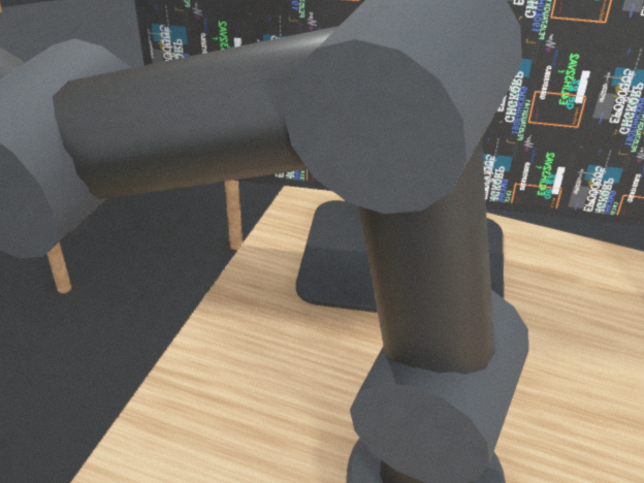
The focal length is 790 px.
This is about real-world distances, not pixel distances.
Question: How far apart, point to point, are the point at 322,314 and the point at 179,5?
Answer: 33 centimetres

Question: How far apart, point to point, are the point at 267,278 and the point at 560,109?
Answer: 35 centimetres

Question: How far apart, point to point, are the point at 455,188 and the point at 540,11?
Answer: 31 centimetres

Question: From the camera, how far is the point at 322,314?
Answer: 82 centimetres

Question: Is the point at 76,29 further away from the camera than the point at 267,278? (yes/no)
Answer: Yes

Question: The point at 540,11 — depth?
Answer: 66 centimetres

